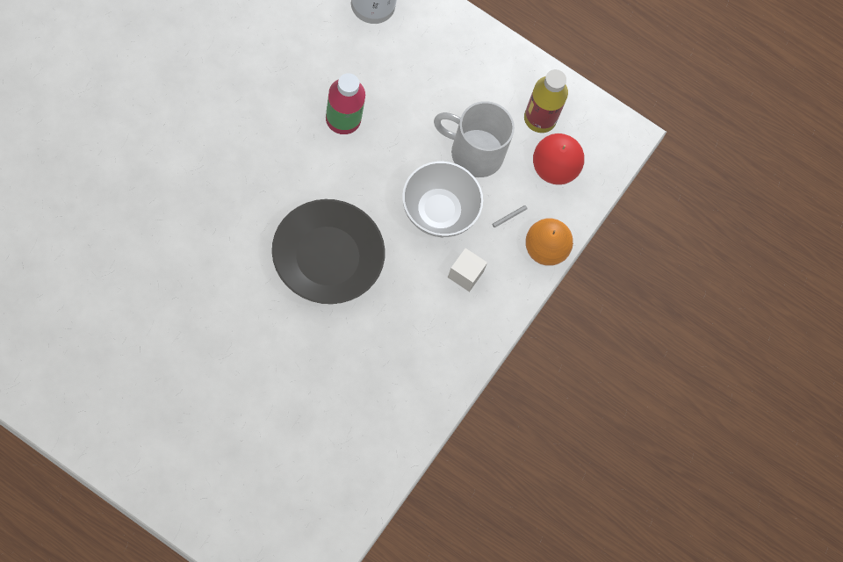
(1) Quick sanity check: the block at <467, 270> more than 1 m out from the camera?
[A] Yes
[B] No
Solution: [A] Yes
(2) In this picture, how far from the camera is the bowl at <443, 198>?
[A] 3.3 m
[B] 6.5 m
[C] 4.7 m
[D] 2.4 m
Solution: [D] 2.4 m
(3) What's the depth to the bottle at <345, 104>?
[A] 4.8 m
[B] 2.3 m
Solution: [B] 2.3 m
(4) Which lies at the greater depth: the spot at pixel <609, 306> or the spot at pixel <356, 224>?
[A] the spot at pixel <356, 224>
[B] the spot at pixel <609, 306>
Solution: [B] the spot at pixel <609, 306>
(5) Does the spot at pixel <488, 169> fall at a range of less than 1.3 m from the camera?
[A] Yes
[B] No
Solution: [B] No
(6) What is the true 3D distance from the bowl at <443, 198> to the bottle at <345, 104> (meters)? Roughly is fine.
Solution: 0.2 m
